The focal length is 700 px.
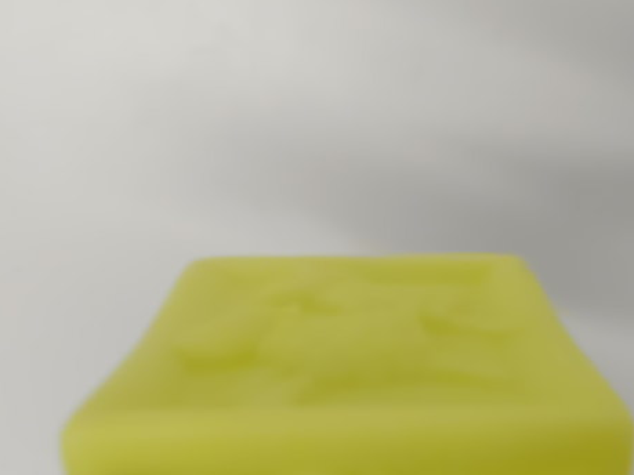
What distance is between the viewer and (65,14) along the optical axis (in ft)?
0.81

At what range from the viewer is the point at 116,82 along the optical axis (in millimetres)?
252

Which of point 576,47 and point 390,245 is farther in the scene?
point 390,245

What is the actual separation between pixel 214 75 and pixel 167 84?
0.02 m

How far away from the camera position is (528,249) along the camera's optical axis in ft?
0.85

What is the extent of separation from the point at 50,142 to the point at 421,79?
0.442 feet

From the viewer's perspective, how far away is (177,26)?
0.806 feet

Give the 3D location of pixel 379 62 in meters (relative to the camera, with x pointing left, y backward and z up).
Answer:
(-0.022, -0.244, 0.061)

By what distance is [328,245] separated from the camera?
0.26 metres

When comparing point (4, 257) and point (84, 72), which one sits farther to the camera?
point (4, 257)

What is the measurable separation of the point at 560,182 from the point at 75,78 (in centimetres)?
17.6

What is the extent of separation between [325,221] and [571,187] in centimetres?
9.1

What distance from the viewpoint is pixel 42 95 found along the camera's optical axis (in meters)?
0.26

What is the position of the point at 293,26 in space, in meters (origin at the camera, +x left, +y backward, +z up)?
(0.008, -0.243, 0.072)

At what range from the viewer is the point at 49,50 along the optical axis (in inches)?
9.86

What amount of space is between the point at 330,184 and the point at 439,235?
1.77 inches

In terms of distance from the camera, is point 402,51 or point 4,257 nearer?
point 402,51

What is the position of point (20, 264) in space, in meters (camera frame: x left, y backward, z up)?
(0.112, -0.273, -0.010)

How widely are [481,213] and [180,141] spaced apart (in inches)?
4.44

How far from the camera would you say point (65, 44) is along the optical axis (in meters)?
0.25

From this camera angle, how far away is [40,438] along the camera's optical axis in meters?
0.29
